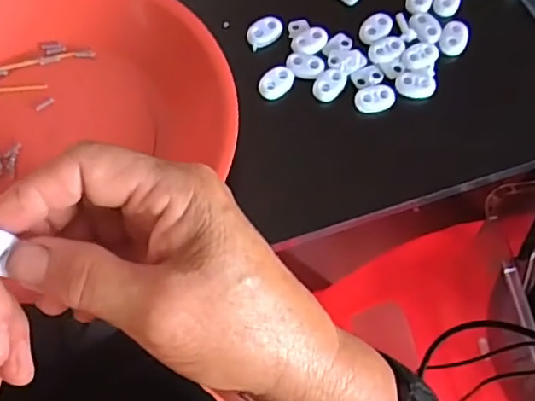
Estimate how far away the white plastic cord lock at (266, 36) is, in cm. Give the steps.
Opposite edges: (247, 40), (282, 23)
True size ≈ 2.4 cm
Apparent size = √((282 - 247)² + (40 - 23)²) = 39 px
Focal length ≈ 580 px
Depth = focal length · true size / apparent size = 580 · 2.4 / 39 = 35.7 cm
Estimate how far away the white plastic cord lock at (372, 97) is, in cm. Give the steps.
Opposite edges: (354, 103), (395, 95)
True size ≈ 2.4 cm
Apparent size = √((395 - 354)² + (103 - 95)²) = 42 px
Depth = focal length · true size / apparent size = 580 · 2.4 / 42 = 33.1 cm
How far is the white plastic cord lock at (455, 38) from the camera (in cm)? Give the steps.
Opposite edges: (453, 20), (453, 56)
True size ≈ 2.2 cm
Apparent size = 56 - 20 = 36 px
Depth = focal length · true size / apparent size = 580 · 2.2 / 36 = 35.4 cm
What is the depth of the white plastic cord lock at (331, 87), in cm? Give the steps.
Opposite edges: (312, 85), (345, 85)
True size ≈ 1.9 cm
Apparent size = 345 - 312 = 33 px
Depth = focal length · true size / apparent size = 580 · 1.9 / 33 = 33.4 cm
